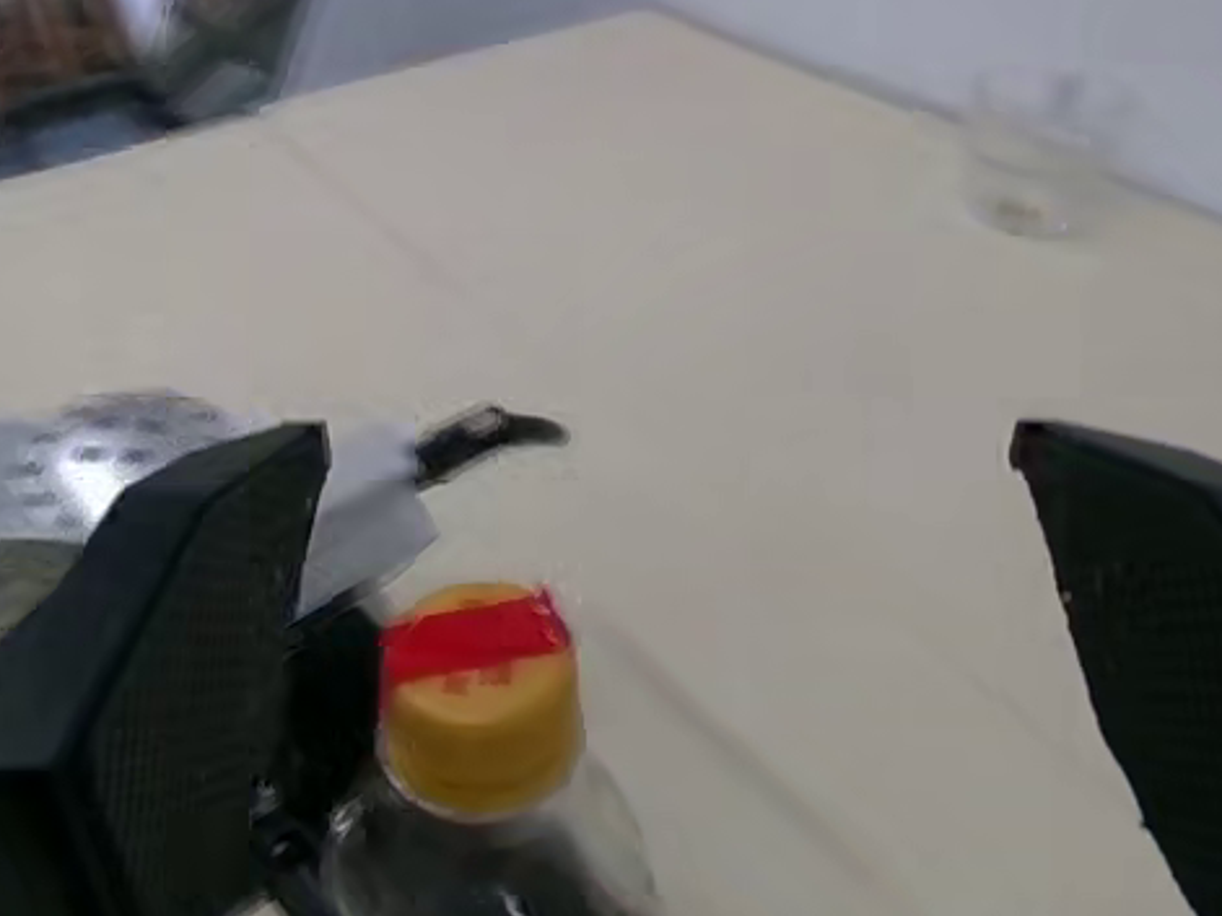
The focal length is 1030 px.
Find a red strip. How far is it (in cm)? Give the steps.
Pixel: (473, 639)
Opposite edges: (385, 658), (559, 618)
Size in pixels = √((559 − 385)² + (658 − 618)²) = 179 px
Physical size ≈ 2.9 cm
Distance = focal length × physical size ÷ size in pixels = 1030 × 2.9 ÷ 179 = 16.7 cm
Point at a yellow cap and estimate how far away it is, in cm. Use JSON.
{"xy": [481, 743], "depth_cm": 15.2}
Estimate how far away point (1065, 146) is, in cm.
54.1
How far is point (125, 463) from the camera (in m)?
0.217
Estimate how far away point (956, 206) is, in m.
0.588
